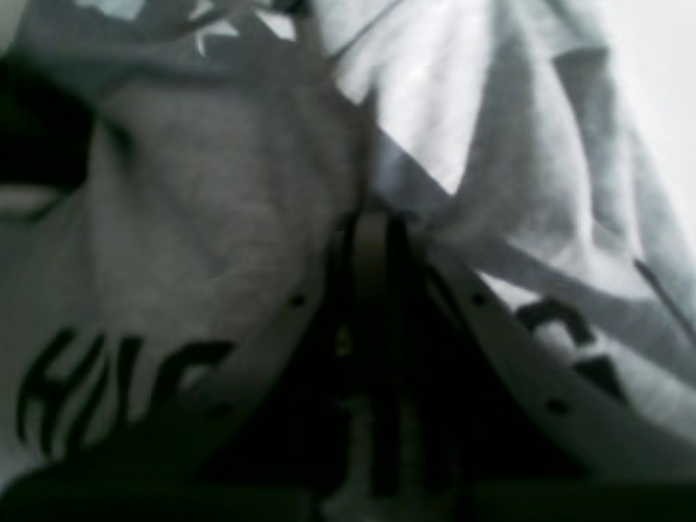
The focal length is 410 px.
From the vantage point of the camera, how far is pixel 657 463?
4.5cm

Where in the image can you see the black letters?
(122, 387)

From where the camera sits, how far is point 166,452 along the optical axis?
53 mm

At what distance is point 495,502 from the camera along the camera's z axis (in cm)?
3.8

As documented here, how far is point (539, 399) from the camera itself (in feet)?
0.187

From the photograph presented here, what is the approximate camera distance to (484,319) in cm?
7.5
